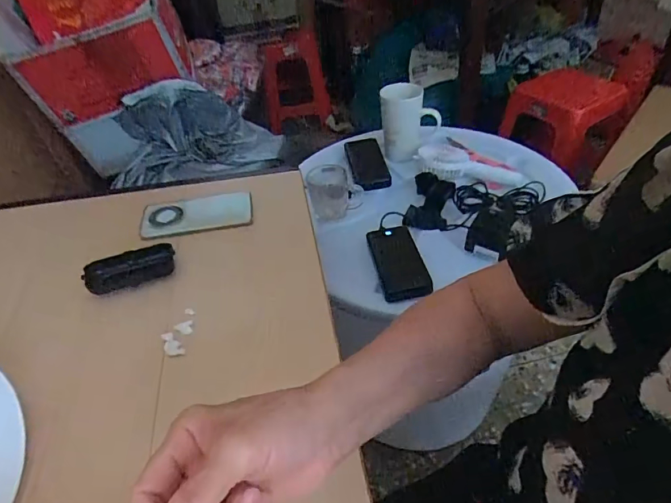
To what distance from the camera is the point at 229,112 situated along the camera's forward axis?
51.87 inches

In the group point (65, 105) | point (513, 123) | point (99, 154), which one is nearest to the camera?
point (65, 105)

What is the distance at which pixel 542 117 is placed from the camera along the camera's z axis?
5.939 ft

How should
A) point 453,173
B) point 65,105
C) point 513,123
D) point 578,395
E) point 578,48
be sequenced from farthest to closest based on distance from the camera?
point 578,48, point 513,123, point 65,105, point 453,173, point 578,395

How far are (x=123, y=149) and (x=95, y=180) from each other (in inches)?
5.45

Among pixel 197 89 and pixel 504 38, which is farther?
pixel 504 38

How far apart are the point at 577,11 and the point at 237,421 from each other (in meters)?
2.83

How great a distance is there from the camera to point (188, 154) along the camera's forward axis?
1.21m

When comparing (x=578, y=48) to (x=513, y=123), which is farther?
(x=578, y=48)

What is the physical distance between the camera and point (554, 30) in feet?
7.63

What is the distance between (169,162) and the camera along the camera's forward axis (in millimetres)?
1202

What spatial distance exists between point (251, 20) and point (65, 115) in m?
1.05

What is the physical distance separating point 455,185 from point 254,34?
157.5 centimetres

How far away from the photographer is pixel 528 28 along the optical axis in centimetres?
224.5

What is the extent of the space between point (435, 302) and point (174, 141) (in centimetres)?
108.2

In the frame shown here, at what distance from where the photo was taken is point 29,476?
0.41m

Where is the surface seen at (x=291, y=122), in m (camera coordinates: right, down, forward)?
(-0.222, -0.656, 2.228)

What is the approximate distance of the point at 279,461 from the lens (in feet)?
0.80

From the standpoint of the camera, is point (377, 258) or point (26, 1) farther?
point (26, 1)

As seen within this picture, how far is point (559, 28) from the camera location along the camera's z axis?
236.3cm

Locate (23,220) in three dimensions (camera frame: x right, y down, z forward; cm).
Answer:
(-52.7, -5.3, 74.1)

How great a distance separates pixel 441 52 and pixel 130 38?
1526 millimetres

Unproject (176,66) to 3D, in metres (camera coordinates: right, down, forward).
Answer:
(-0.404, -0.469, 1.114)
